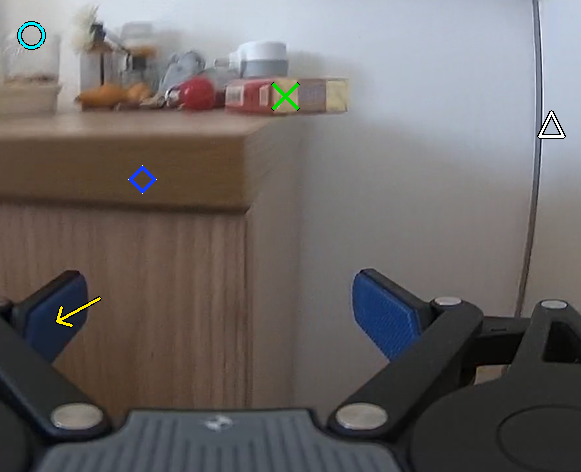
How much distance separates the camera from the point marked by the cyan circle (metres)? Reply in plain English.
The depth is 0.49 m.
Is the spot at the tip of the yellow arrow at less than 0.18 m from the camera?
Yes.
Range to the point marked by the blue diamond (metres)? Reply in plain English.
Its depth is about 0.16 m.
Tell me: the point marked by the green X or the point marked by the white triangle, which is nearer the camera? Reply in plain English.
Closer: the point marked by the green X
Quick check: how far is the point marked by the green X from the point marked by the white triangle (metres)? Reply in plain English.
Roughly 0.45 m in a straight line.
